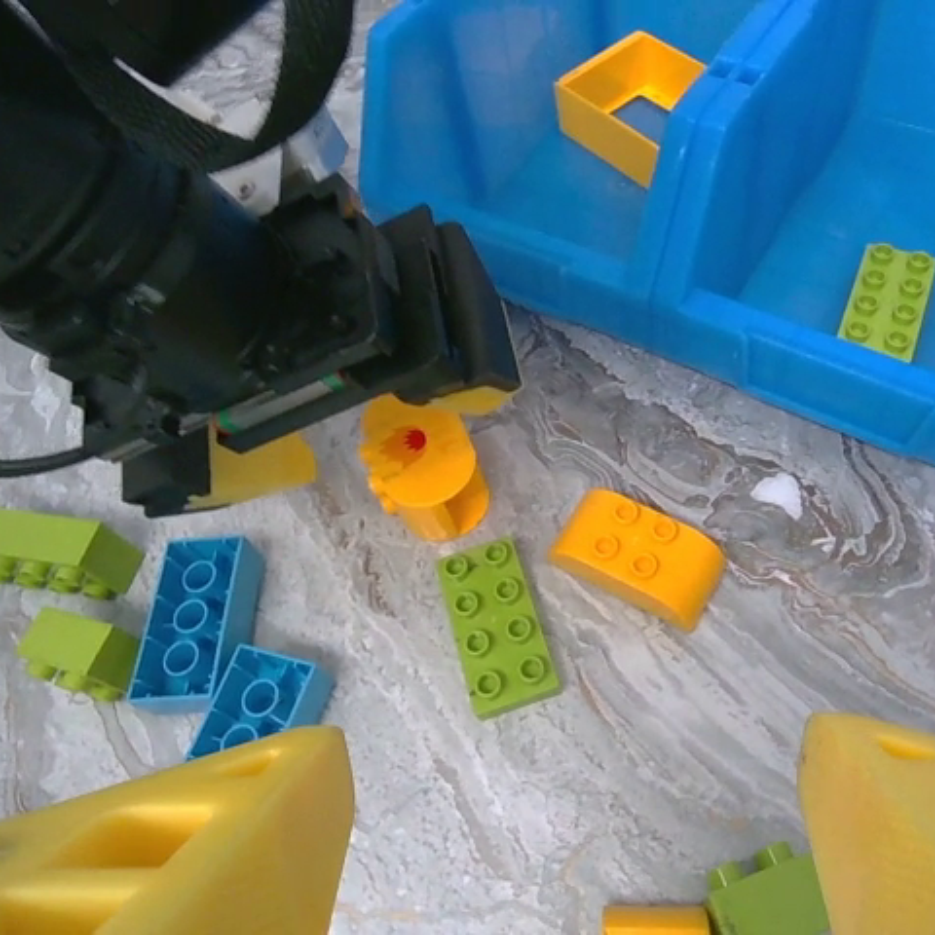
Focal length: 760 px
Best lateral move for the gripper to line up with the green brick seen at [499, 624]: left.
The correct sideways move for the gripper to avoid the orange curved brick seen at [639, 558] is to the left.
